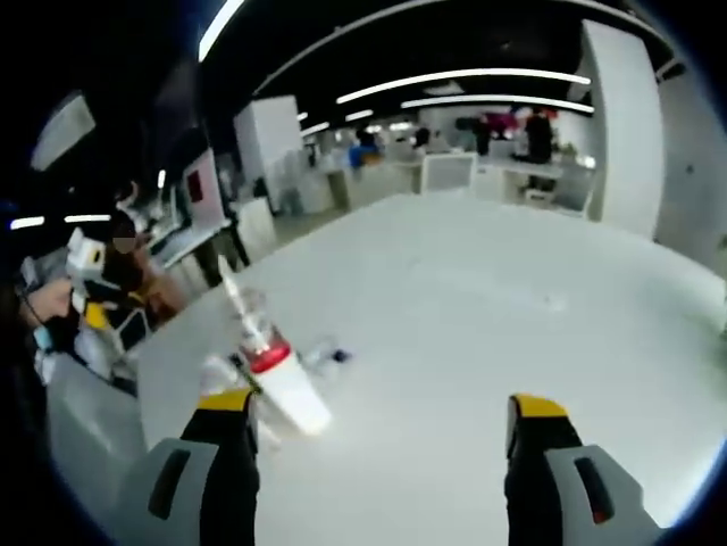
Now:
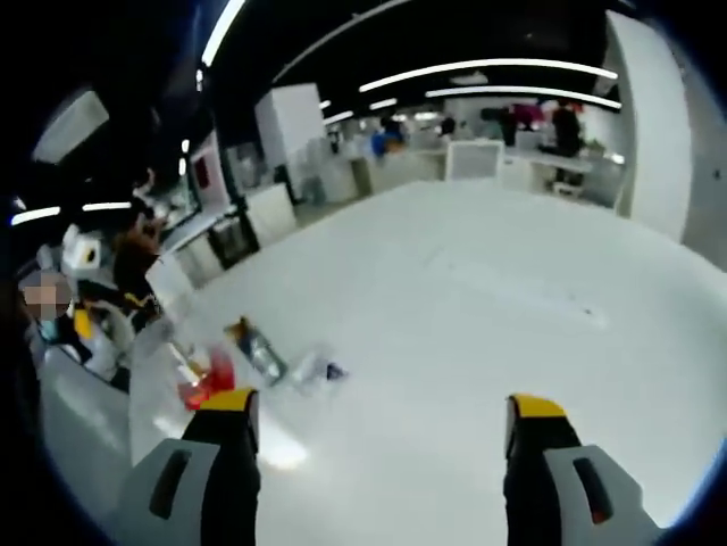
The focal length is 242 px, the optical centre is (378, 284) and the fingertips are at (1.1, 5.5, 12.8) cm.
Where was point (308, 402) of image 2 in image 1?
[315, 392]
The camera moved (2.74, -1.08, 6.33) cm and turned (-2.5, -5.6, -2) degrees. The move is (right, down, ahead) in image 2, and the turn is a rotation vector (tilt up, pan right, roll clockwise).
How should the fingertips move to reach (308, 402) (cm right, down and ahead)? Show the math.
Match in image 1: (315, 392)
Lens distortion: too large to triangulate
Depth by eye ≈ 21.6 cm
Right of the camera ≈ -7.0 cm
Down from the camera ≈ 11.8 cm
Offset = (right, down, depth) − fingertips = (-7.0, 11.8, 21.6) − (1.1, 5.5, 12.8) = (-8.1, 6.3, 8.8) cm
Would closing now pinch that exact spot? no
